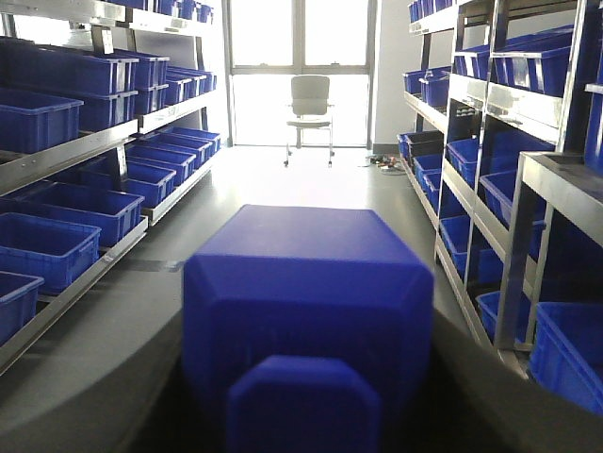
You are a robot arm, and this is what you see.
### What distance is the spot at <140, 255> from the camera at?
268.1 centimetres

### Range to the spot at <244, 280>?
7.8 centimetres

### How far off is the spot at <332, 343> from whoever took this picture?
7.6 centimetres

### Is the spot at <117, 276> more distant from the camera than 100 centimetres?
Yes

